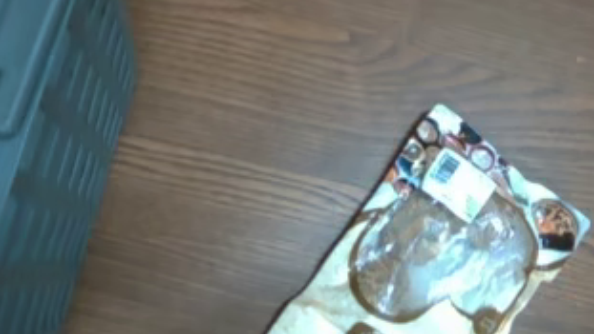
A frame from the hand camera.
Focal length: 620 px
(1) Find the pouch. Give the pixel, then the depth in cm.
Solution: (423, 270), 44.7 centimetres
(2) please estimate depth for the surface at (75, 50)
Report lengths in cm. Number only.
Solution: 31.2
